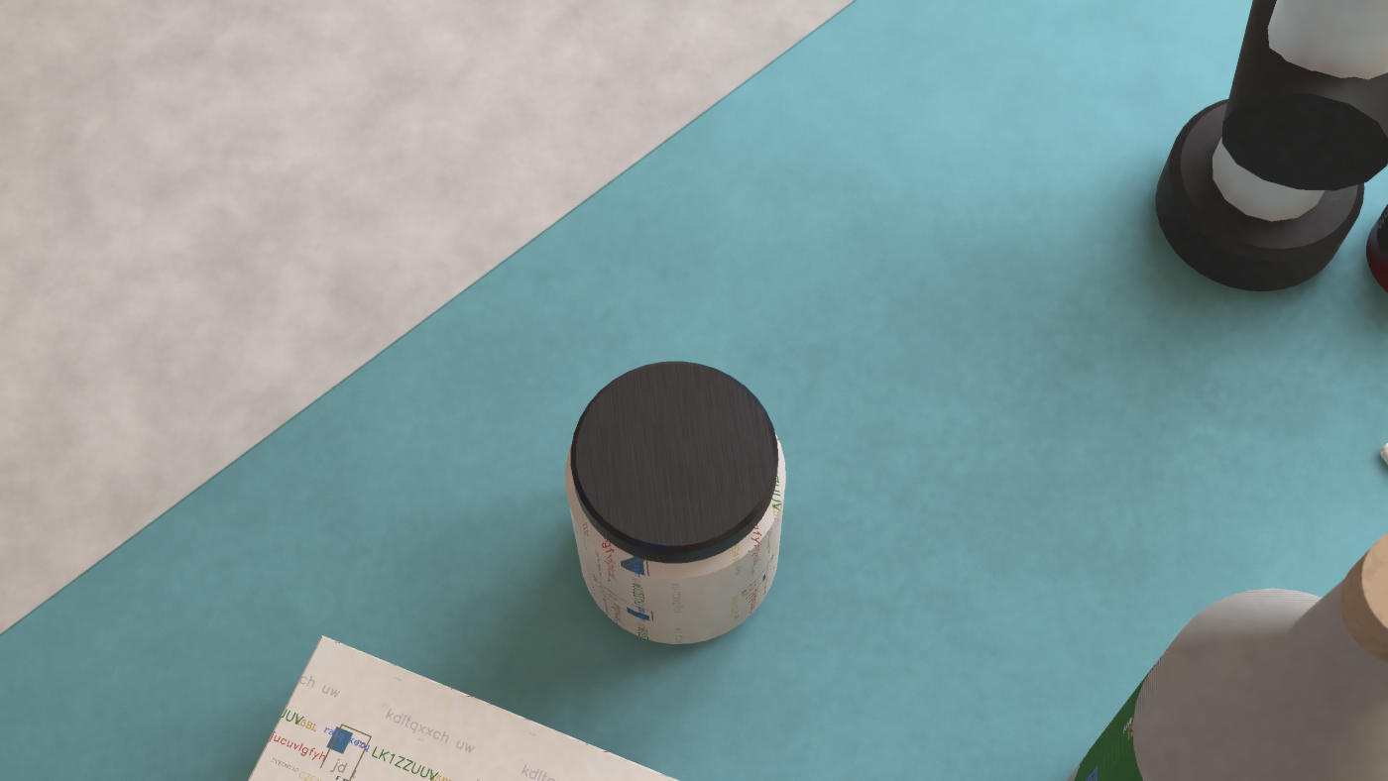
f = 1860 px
<question>Do you know how wide the jar is?
A: 0.045m B: 0.079m</question>
<answer>B</answer>
<question>Give me the range from the camera to the jar.
A: 1.521m B: 0.999m C: 0.656m</question>
<answer>C</answer>
